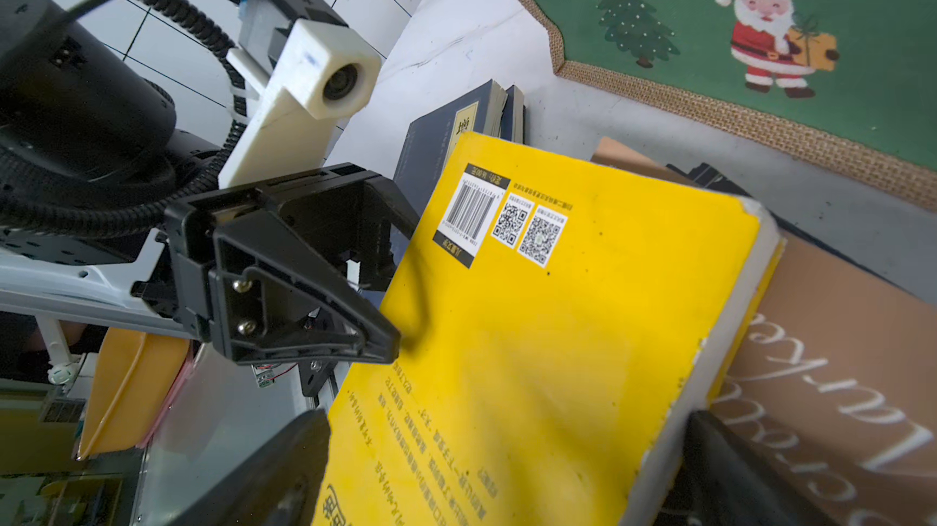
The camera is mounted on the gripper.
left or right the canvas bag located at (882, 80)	right
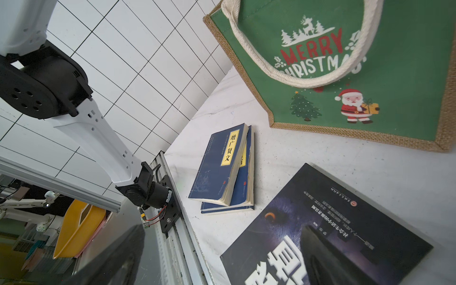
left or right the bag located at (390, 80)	right
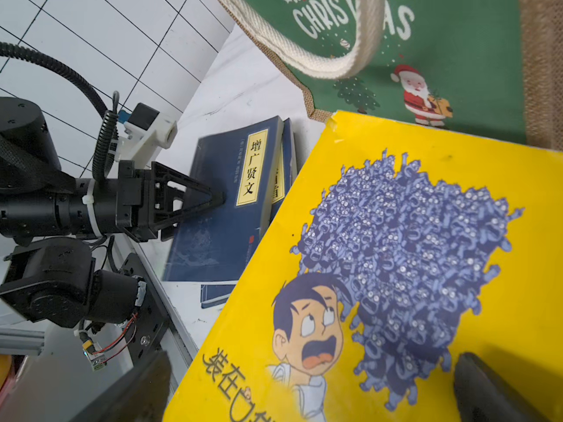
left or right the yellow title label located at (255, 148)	left
